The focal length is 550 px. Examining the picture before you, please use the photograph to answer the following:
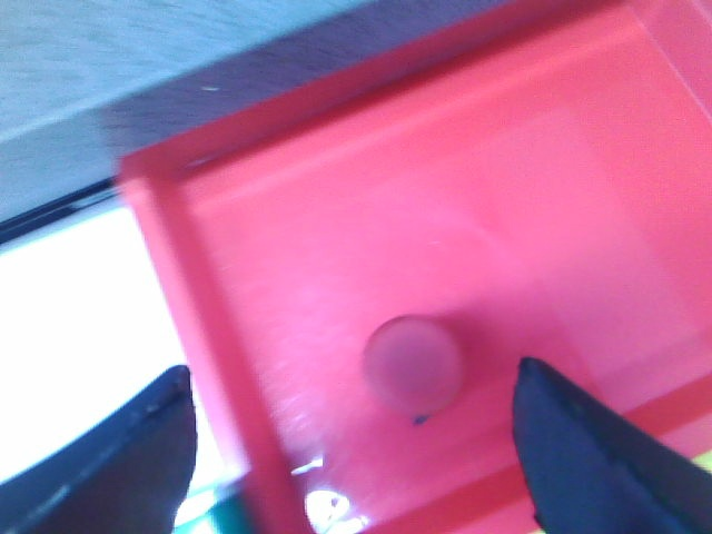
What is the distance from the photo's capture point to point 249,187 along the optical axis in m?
0.312

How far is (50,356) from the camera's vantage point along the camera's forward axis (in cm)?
29.4

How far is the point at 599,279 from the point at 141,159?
239mm

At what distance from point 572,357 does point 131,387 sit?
225 millimetres

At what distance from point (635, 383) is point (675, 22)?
0.199 meters

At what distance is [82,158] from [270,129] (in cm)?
9.5

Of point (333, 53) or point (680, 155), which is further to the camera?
point (680, 155)

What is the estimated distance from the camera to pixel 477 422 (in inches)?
10.60

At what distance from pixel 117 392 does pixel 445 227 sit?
19.4 cm

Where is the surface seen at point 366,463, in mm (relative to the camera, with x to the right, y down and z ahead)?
(7, 102, 269)

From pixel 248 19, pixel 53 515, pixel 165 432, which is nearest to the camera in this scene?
pixel 53 515

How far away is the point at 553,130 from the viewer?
308 mm

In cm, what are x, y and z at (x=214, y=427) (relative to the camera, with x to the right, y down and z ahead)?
(-6.2, 7.8, 24.9)

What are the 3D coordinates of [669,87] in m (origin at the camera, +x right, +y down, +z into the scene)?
(0.178, -0.093, 0.310)

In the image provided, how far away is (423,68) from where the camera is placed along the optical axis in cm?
30.6

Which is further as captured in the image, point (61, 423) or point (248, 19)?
point (61, 423)

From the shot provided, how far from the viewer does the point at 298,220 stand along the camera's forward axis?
305 millimetres

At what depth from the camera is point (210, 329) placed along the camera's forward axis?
0.268 m

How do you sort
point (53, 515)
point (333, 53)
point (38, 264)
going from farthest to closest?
1. point (38, 264)
2. point (333, 53)
3. point (53, 515)

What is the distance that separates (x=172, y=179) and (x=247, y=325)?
90mm

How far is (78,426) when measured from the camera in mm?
284

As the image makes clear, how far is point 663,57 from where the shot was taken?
315mm

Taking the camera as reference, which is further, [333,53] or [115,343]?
[115,343]
